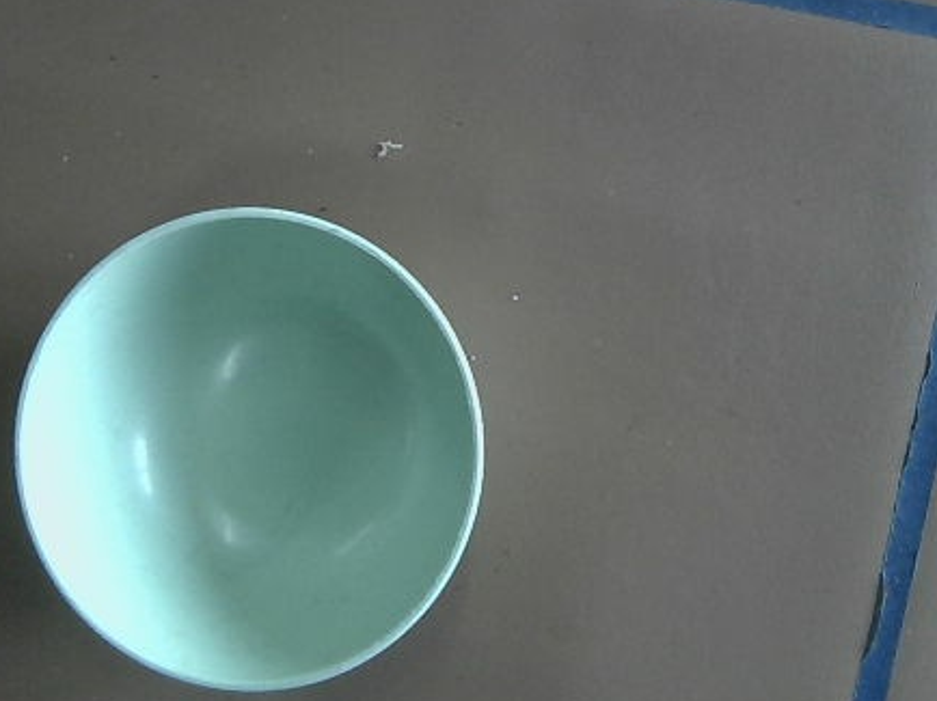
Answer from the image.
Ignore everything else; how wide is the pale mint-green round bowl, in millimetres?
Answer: 135 millimetres
